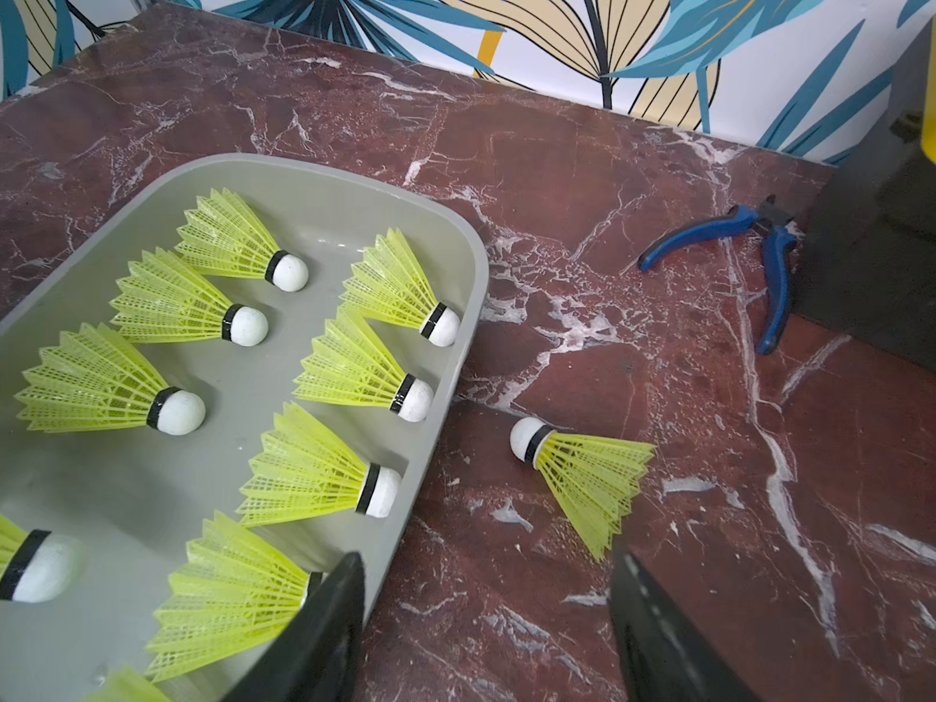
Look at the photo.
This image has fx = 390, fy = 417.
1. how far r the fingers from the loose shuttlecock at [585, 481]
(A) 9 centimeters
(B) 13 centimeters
(B)
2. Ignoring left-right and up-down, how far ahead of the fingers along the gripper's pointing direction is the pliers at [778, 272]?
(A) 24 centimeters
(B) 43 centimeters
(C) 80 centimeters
(A)
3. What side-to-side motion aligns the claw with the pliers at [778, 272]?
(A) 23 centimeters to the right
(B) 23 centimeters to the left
(A)
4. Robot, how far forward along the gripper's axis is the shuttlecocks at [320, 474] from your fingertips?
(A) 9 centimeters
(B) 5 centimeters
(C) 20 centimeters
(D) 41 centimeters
(A)
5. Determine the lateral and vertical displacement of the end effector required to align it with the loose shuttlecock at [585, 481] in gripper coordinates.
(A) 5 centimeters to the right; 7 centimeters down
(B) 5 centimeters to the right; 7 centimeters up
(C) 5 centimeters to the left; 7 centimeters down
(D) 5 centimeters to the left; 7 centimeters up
(A)
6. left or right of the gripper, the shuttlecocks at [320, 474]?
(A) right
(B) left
(B)
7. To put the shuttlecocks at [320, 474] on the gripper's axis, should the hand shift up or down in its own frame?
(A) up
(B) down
(B)
